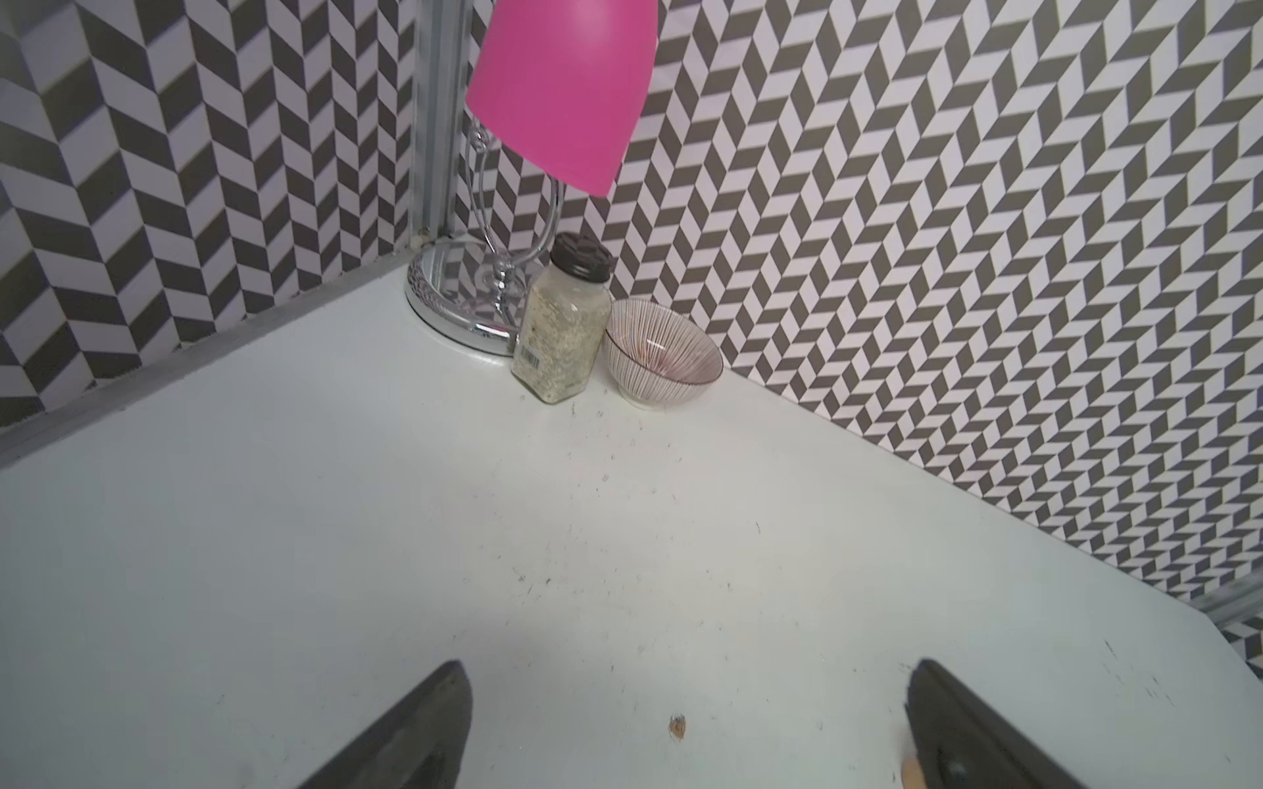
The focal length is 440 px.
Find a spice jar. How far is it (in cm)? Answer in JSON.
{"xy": [568, 300], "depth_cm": 30.8}
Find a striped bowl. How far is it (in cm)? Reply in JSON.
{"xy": [642, 333], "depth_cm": 43.3}
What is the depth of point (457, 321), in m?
0.360
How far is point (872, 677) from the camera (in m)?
0.314
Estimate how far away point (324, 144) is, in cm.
35.4
